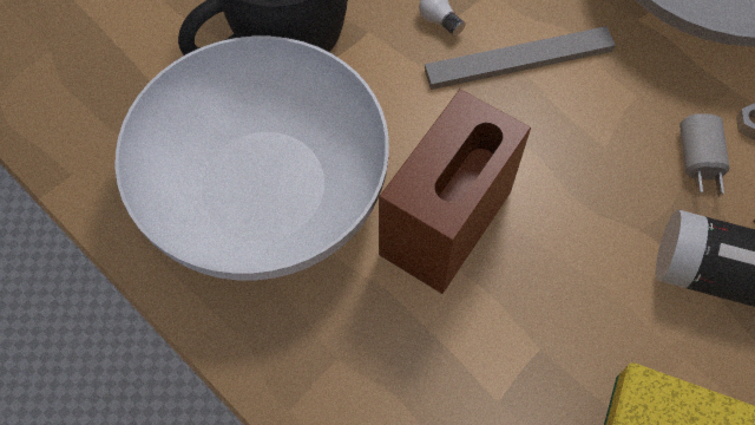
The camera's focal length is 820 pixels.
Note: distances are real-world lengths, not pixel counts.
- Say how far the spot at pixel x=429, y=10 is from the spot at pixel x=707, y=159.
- Roughly 8.0 in.
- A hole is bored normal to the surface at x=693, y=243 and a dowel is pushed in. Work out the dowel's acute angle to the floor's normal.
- Roughly 16°.
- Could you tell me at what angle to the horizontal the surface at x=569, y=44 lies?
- Roughly 0°.
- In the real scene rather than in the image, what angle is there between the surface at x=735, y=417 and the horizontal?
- Roughly 0°.
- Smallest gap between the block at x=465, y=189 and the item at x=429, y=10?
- Roughly 3.5 in.
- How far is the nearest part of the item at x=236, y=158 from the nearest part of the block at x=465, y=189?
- Roughly 0.3 in.
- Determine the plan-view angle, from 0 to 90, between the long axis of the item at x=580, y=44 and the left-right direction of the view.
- Roughly 14°.
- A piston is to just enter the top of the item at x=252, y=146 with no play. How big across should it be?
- Roughly 6.0 in.
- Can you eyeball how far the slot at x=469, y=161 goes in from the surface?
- Roughly 1.1 in.
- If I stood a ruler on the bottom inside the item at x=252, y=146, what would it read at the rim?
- Roughly 1.9 in.
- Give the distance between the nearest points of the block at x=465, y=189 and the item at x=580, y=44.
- Roughly 2.1 in.
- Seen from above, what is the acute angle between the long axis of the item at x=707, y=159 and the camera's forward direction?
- Roughly 3°.
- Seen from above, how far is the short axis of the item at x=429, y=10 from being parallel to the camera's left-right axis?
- Roughly 41°.
